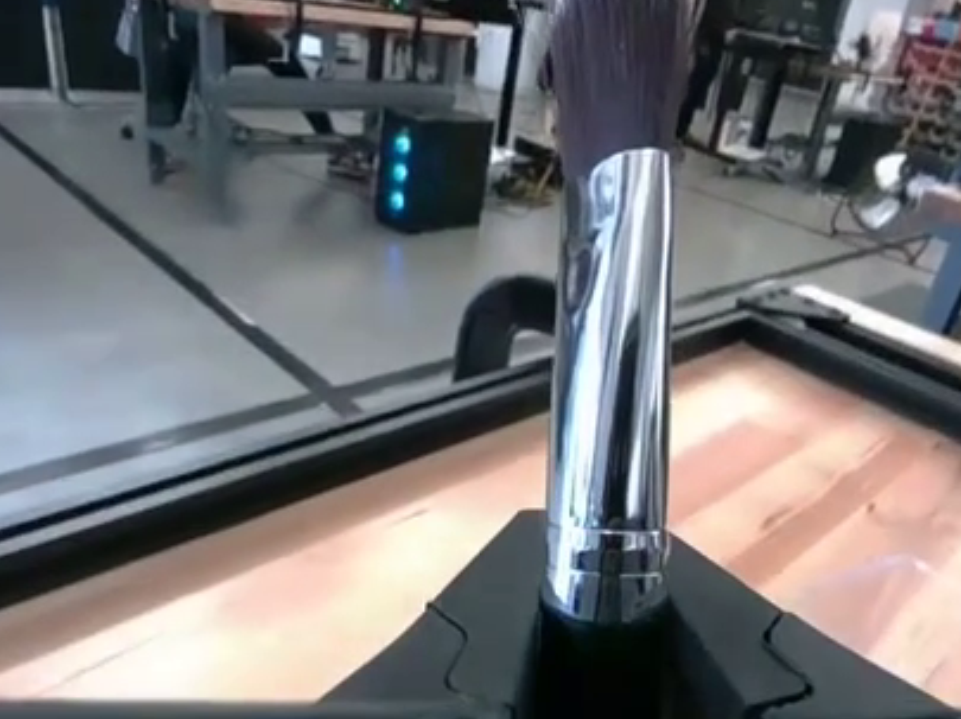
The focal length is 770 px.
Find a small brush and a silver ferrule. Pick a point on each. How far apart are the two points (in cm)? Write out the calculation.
Small brush: pixel (620, 24), depth ≈ 7.2 cm
Silver ferrule: pixel (608, 428), depth ≈ 7.1 cm
Difference across the image ≈ 3.8 cm
Depth difference = 7.2 - 7.1 = 0.1 cm
Straight-line distance = √(difference across the image² + depth difference²) = √(3.8² + 0.1²) = 3.8 cm
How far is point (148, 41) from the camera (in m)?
3.103
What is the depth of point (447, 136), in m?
3.134
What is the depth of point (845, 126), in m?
4.432
